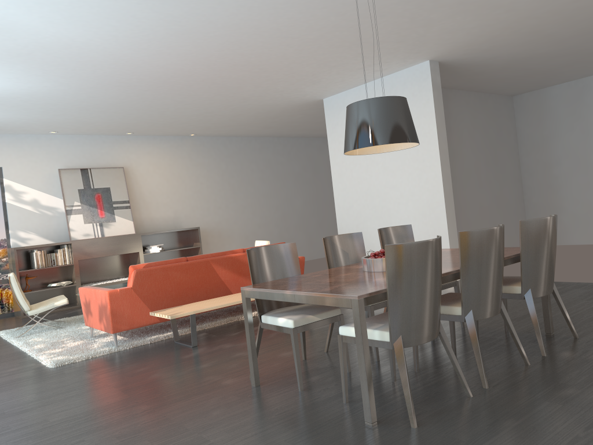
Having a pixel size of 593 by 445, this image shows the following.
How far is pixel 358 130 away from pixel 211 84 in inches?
162

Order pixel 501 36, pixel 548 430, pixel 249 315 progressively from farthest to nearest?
pixel 501 36, pixel 249 315, pixel 548 430

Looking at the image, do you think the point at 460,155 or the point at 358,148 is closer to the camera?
the point at 358,148

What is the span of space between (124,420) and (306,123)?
8.75m

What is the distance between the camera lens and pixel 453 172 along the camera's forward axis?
9.22 meters

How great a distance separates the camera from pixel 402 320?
9.25 ft

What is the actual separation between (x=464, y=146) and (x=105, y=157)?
22.5 feet

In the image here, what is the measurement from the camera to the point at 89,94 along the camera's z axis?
7.05 metres

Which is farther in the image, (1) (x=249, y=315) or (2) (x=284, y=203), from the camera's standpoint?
(2) (x=284, y=203)

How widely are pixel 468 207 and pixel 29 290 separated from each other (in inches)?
311

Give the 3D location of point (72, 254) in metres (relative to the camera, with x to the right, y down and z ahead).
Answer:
(-3.90, 0.63, 8.92)

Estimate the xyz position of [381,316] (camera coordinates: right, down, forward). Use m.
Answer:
(0.54, 0.63, 3.29)

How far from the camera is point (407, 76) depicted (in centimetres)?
756

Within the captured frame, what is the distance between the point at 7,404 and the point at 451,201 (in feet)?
19.2

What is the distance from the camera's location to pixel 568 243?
33.3ft

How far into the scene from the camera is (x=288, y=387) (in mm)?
3563

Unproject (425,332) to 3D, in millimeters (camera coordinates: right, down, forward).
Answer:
(727, 645, 2884)

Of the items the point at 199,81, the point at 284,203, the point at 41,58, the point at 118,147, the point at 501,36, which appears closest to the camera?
the point at 41,58

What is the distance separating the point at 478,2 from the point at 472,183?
4.80 meters

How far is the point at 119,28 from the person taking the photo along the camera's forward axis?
493 centimetres

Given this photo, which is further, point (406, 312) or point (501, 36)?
point (501, 36)

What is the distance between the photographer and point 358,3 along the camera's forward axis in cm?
495

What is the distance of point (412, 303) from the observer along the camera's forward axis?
2816 millimetres
